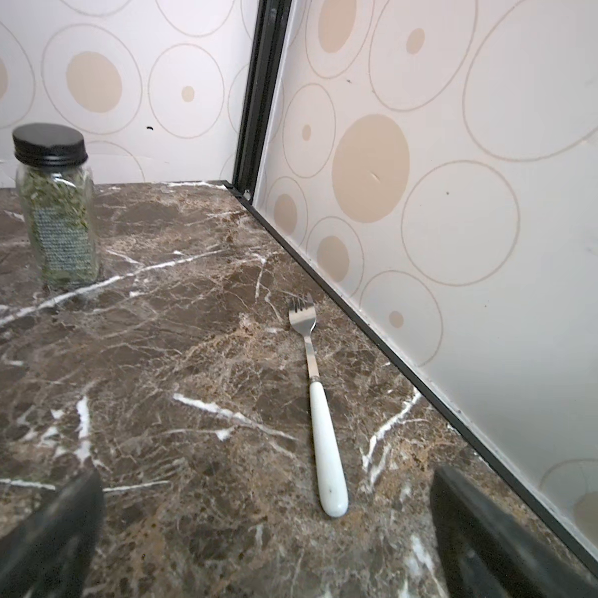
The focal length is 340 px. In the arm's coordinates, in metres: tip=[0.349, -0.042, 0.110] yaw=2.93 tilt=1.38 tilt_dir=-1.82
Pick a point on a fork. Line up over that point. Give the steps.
Fork: at (316, 393)
Spot straight below the gripper: (222, 592)
Gap right in the picture ≈ 0.056 m
Gap up in the picture ≈ 0.104 m
Picture right, in the arm's axes = (cos(yaw), sin(yaw)) = (cos(2.93), sin(2.93)) = (-0.978, 0.210)
Picture up, in the arm's axes = (-sin(yaw), cos(yaw)) = (-0.210, -0.978)
Move = gap right × picture right + gap up × picture up = 0.056 × (-0.978, 0.210) + 0.104 × (-0.210, -0.978) = (-0.077, -0.090) m
Goal = tip + move = (0.349, -0.042) + (-0.077, -0.090) = (0.272, -0.132) m
Distance to move = √((-0.077)² + (-0.090)²) = 0.118 m
Lined up before moving (within 0.02 m)? 0.118 ≥ 0.02, so no
